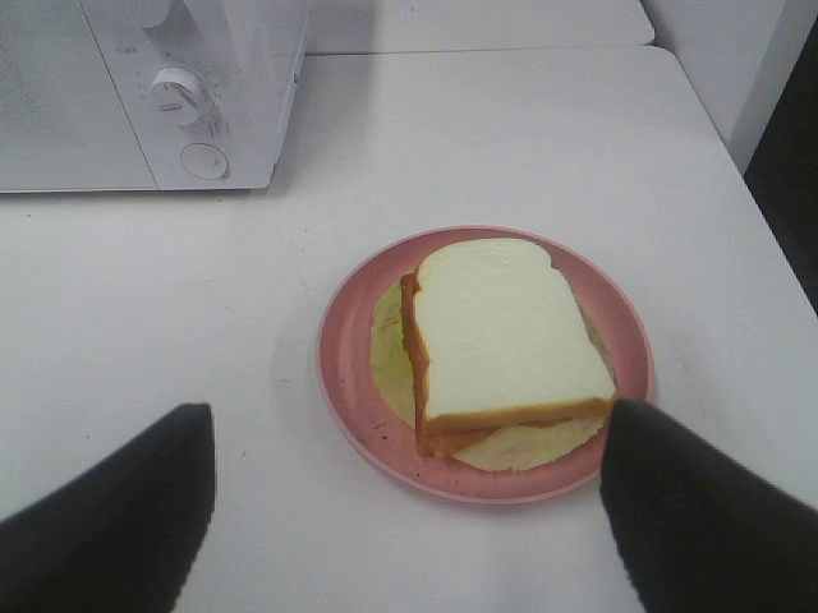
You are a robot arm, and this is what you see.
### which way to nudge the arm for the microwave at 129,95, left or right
Left

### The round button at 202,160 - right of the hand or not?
No

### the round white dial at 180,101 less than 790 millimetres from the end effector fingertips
Yes

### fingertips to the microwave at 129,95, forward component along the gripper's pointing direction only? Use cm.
38.5 centimetres

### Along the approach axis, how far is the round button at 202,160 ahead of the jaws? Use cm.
41.1 centimetres

